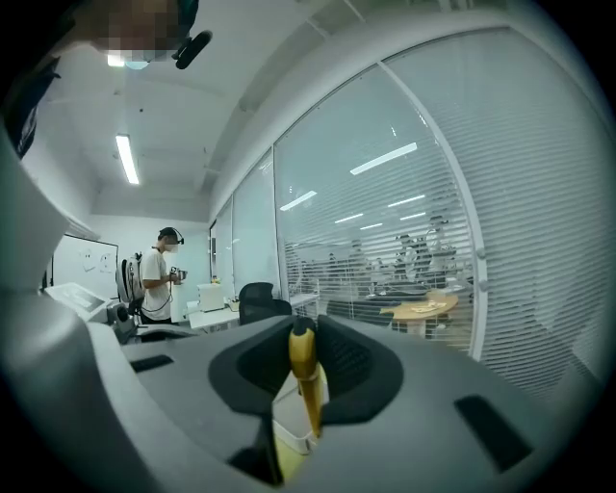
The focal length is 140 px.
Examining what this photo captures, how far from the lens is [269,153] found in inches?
49.44

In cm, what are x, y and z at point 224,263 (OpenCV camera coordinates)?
(-132.0, 32.0, 206.5)

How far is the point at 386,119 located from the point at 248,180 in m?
1.488

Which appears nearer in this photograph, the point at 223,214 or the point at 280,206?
the point at 280,206

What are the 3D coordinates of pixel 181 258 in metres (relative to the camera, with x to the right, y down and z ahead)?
(-2.858, 0.352, 2.617)

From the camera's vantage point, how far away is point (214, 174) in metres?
2.742

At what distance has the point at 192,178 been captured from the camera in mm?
2591

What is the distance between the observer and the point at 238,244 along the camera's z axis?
1.649 meters

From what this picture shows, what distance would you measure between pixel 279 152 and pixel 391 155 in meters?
0.947

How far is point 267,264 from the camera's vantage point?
3.798ft

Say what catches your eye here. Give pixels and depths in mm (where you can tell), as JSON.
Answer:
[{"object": "person", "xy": [159, 282]}, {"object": "knife", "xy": [305, 375], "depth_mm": 77}]

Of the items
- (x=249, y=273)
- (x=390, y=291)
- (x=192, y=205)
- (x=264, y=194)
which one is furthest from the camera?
(x=192, y=205)

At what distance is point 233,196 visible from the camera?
1.896 meters

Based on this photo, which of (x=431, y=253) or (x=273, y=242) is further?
(x=273, y=242)

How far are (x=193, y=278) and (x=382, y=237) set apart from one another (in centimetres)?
374.4

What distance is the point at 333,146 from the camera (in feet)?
2.468

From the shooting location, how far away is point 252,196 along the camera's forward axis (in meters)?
1.422

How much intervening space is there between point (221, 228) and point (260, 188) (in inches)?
55.69
